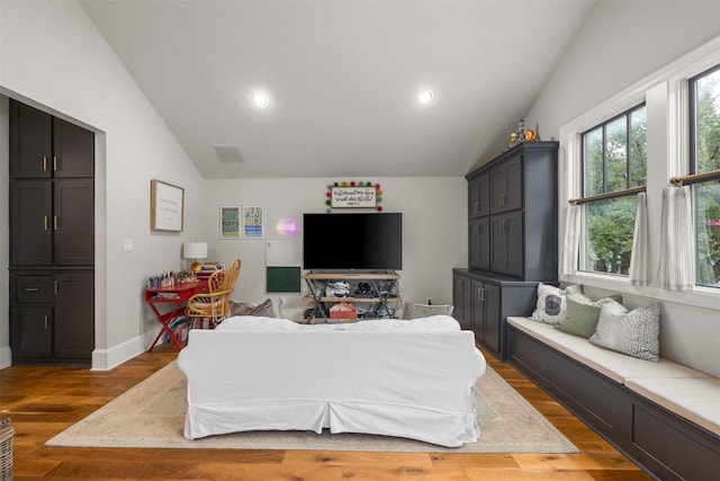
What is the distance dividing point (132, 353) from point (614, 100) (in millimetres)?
4990

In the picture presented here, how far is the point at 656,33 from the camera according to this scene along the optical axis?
8.29ft

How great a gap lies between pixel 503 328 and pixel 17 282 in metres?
4.77

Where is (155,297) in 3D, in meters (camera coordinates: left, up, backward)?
(2.18, -0.61, -3.88)

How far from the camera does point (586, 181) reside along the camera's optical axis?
341 cm

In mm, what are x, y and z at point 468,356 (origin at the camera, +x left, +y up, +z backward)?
(-597, -637, -2002)

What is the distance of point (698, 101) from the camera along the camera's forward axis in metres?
2.32

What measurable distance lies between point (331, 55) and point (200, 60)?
1.35 metres

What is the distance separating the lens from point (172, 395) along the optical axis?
9.07 ft

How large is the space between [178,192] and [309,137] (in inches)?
72.2

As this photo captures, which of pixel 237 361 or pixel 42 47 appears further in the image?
pixel 42 47

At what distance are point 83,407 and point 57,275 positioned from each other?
1.55 meters

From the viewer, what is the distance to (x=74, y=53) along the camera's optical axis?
311cm

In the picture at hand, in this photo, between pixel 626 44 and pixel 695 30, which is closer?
pixel 695 30

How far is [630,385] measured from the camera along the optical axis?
1992mm

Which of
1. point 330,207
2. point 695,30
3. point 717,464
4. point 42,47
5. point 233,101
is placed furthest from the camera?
point 330,207

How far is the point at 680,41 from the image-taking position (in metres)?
2.34

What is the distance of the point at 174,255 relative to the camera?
15.2 feet

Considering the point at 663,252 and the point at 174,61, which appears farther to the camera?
the point at 174,61

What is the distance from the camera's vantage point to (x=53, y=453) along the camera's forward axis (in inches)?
80.7

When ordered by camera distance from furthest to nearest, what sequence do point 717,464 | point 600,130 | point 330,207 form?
point 330,207 → point 600,130 → point 717,464

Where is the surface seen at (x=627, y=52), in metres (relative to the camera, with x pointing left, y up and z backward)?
(-2.05, 1.44, -2.80)

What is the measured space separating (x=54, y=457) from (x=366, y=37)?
3.94 metres
